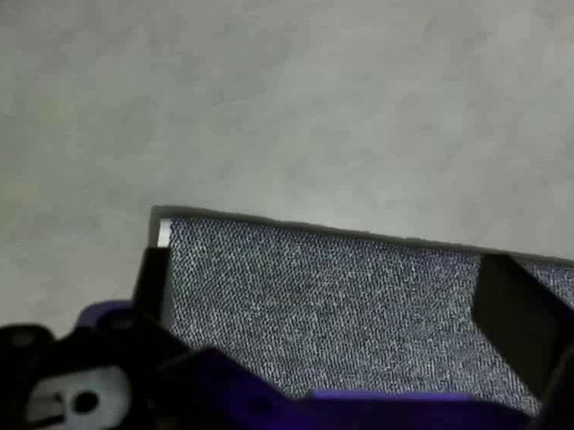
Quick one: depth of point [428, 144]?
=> 44.8 centimeters.
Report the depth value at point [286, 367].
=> 46.1 centimeters.
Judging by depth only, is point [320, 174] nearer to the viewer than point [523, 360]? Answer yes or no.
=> No.
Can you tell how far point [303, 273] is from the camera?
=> 44.3 centimeters.
